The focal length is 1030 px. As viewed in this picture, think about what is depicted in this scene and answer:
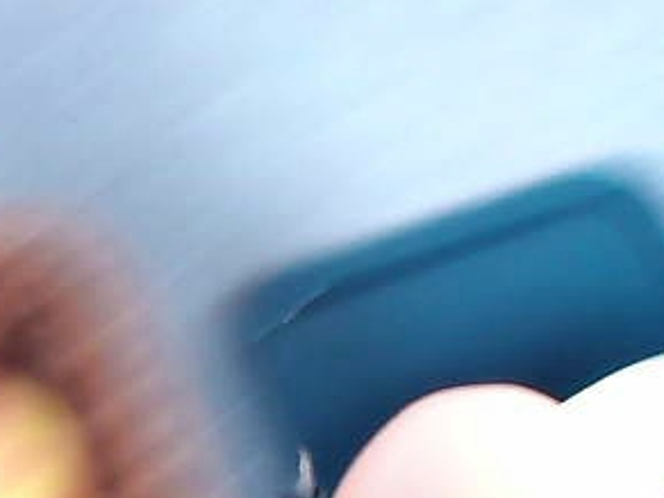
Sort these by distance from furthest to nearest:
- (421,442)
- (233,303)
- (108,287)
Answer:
(233,303)
(108,287)
(421,442)

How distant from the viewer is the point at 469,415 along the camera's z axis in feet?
0.375

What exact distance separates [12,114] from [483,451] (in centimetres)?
29.4

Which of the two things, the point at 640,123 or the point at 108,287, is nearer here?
the point at 108,287

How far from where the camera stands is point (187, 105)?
37.8cm

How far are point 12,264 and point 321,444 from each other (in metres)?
0.106

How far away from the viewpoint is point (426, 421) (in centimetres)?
11.6

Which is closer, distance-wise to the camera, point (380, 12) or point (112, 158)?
point (112, 158)

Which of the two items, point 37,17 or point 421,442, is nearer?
point 421,442

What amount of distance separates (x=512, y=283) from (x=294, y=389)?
8.4 centimetres

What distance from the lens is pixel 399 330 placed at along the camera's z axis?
340mm

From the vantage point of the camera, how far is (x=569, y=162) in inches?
15.06

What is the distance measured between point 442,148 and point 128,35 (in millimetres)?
119

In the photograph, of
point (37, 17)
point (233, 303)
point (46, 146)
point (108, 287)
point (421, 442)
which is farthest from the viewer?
point (37, 17)

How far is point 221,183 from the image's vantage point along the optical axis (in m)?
0.364

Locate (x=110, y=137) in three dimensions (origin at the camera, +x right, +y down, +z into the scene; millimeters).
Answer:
(-73, -38, 369)

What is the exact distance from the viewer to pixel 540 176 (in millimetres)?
378

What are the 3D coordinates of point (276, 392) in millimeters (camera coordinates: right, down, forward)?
(-17, 45, 327)

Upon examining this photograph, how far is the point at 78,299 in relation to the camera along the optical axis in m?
0.267

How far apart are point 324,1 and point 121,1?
2.88 inches

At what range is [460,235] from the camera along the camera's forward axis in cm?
35.7

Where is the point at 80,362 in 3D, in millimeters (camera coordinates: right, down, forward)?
(-58, 27, 258)

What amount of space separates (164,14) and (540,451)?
0.317 metres
